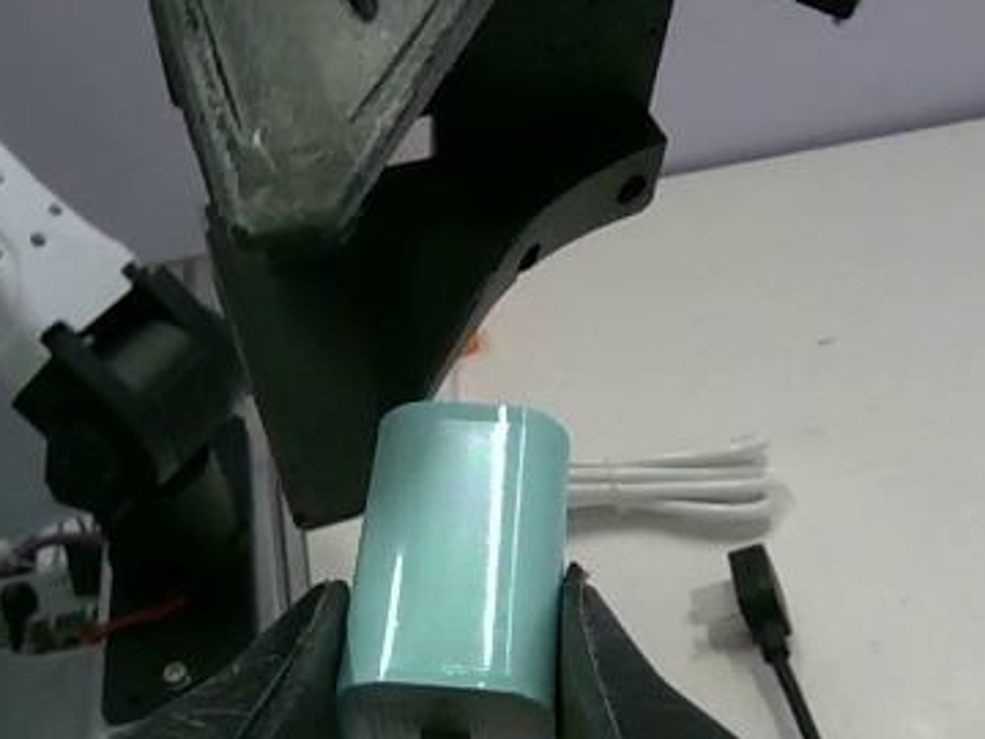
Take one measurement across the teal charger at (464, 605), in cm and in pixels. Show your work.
Physical size ≈ 2.5 cm
Edge pixels: (354, 599), (556, 610)
Size in the image = √((556 − 354)² + (610 − 599)²) = 202 px
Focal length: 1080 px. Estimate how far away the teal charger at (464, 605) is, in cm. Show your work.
Distance from the camera = focal length × physical size / size in the image = 1080 × 2.5 / 202 = 13.4 cm
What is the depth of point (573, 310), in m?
0.673
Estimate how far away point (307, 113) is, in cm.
12.6
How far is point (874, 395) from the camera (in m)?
0.585
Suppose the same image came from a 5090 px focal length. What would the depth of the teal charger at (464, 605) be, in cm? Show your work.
Distance from the camera = focal length × physical size / size in the image = 5090 × 2.5 / 202 = 63.0 cm
